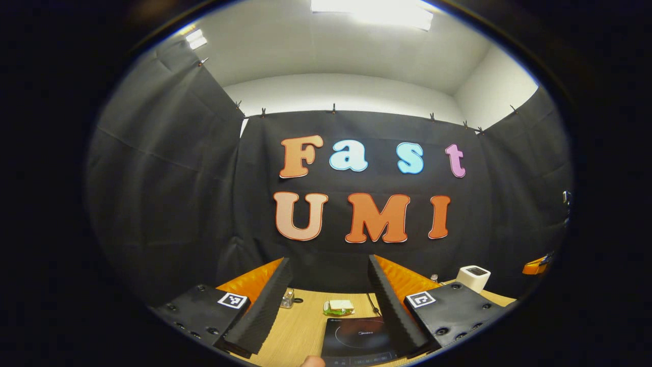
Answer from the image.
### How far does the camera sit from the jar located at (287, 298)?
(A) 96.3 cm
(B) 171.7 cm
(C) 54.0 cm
C

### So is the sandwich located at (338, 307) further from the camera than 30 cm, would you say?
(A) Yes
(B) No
A

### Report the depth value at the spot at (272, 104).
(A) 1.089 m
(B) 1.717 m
B

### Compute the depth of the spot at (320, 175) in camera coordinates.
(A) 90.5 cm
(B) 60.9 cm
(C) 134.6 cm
A

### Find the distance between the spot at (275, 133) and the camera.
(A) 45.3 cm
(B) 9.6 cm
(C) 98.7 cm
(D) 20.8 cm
C

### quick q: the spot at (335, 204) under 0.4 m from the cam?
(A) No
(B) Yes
A

